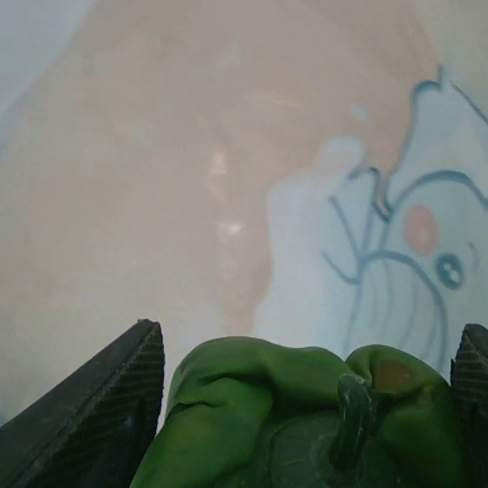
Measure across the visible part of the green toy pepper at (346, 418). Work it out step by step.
Physical span ≈ 4.8 cm
Endpoints: (167, 418), (456, 418)
Span in the image = 456 − 167 = 289 px
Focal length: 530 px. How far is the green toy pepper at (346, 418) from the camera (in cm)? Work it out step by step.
Distance = focal length × physical span ÷ span in the image = 530 × 4.8 ÷ 289 = 8.8 cm
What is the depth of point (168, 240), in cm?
43.3
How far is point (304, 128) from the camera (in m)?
0.402
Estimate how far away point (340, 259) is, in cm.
36.3
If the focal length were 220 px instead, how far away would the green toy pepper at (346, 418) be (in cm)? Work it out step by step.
Distance = focal length × physical span ÷ span in the image = 220 × 4.8 ÷ 289 = 3.7 cm
